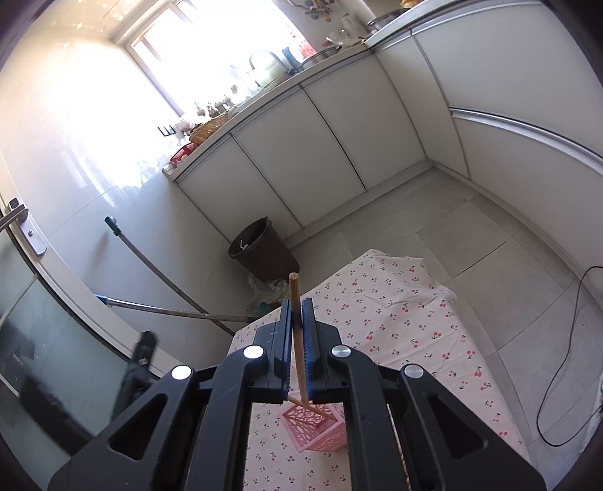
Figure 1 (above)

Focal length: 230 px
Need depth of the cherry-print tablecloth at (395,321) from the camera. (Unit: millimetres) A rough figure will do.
394 millimeters.
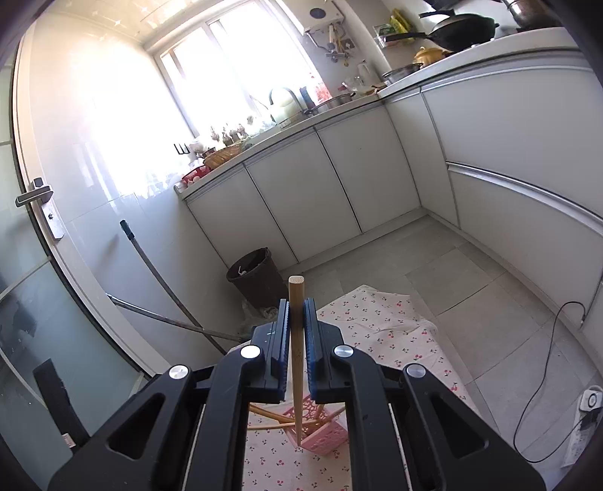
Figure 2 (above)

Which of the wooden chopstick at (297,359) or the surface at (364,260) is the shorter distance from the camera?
The wooden chopstick at (297,359).
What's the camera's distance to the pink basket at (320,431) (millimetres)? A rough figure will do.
259 millimeters.
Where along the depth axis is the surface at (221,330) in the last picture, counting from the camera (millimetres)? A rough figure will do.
1023 millimeters.
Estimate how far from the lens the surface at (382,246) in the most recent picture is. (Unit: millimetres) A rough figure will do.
1250 millimeters.
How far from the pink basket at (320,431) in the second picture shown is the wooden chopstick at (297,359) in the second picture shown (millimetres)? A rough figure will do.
248 millimeters.
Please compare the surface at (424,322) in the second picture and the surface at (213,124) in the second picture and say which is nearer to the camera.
The surface at (424,322) in the second picture.
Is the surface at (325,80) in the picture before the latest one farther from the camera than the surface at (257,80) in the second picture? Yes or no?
No.
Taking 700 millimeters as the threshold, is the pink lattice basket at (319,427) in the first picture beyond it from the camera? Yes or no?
No.
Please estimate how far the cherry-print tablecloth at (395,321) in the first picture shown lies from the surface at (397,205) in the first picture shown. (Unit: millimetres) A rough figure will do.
849 millimeters.
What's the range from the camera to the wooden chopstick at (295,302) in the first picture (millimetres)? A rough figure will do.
110 millimeters.
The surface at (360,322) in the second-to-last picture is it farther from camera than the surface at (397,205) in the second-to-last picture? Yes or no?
No.
